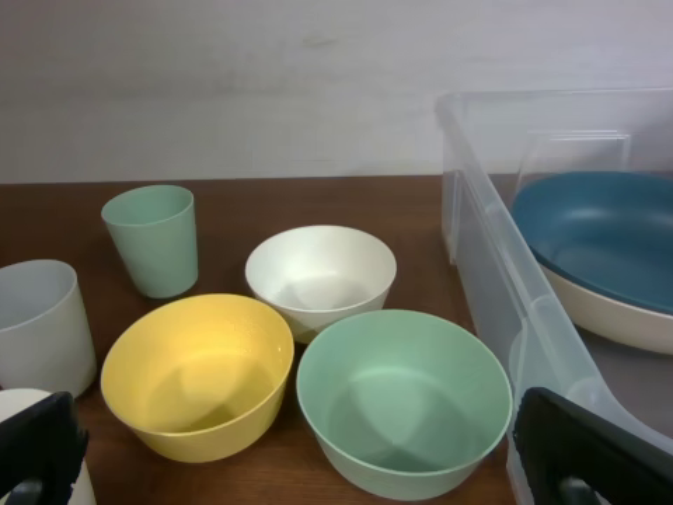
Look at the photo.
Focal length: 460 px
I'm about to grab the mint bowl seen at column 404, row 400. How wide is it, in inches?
4.6 in wide.

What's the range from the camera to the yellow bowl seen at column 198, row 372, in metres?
Around 0.311 m.

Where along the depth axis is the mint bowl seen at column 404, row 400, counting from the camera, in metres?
Depth: 0.301 m.

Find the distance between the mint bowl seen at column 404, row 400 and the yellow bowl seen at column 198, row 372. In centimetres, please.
roughly 14.0 cm

